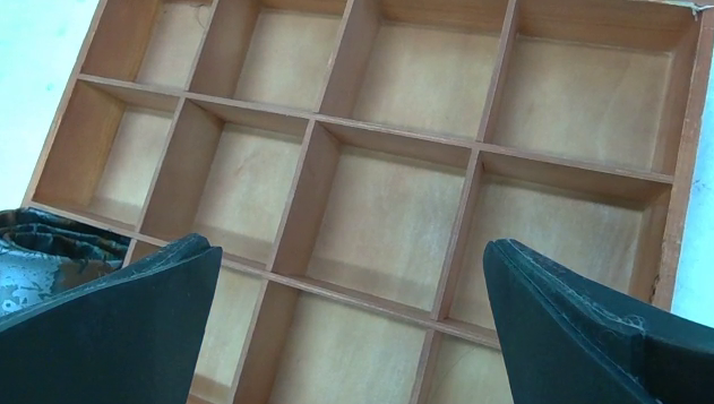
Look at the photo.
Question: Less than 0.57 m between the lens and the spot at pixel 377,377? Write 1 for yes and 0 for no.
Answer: 1

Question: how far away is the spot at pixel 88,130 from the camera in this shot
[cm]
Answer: I'd say 32.1 cm.

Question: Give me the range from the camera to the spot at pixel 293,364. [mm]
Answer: 281 mm or so.

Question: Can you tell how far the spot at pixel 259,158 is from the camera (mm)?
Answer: Looks like 311 mm.

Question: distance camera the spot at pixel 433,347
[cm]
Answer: Approximately 23.7 cm.

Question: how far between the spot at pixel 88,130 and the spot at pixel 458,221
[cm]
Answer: My estimate is 24.9 cm.

